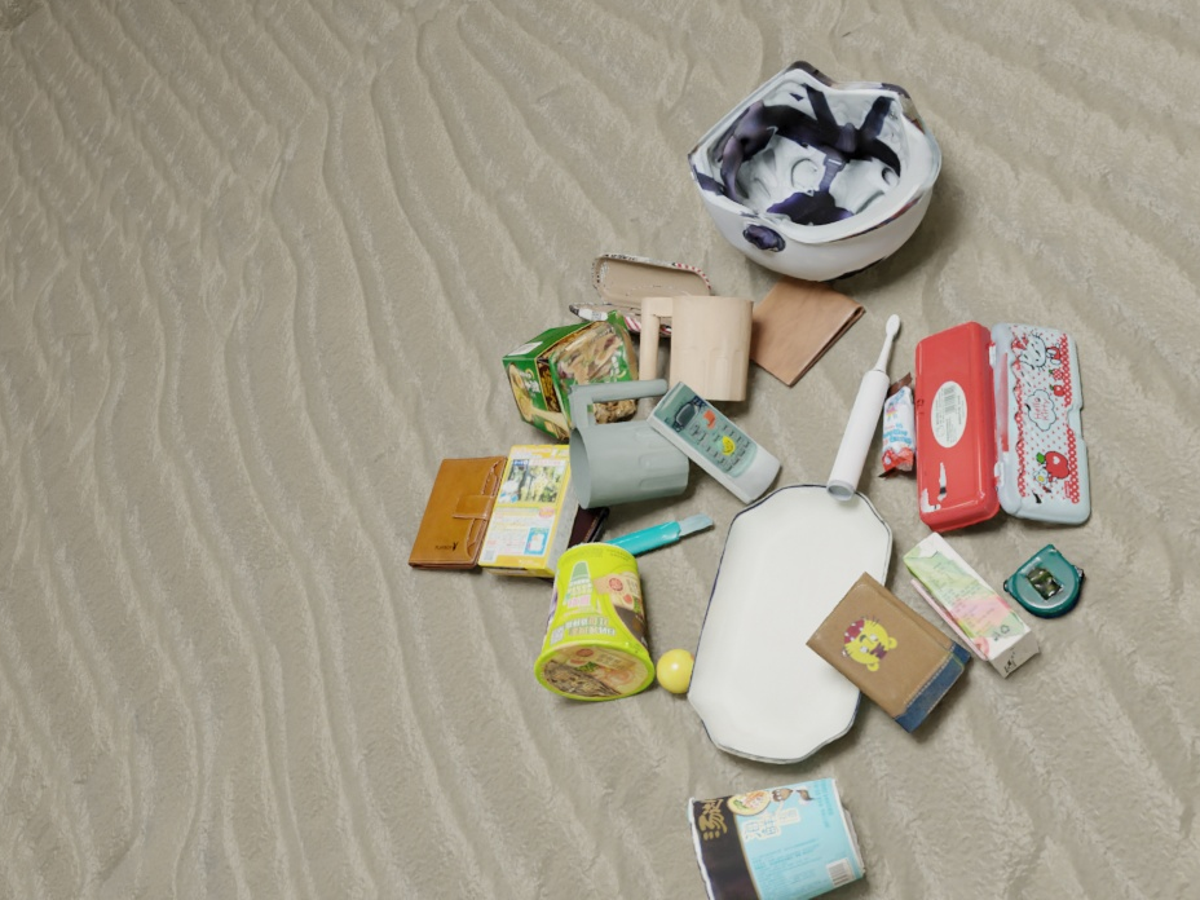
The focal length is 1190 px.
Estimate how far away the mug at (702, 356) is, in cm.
122.6
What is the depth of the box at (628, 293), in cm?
132.1
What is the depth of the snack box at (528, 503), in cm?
123.5
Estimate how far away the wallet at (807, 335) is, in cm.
124.9
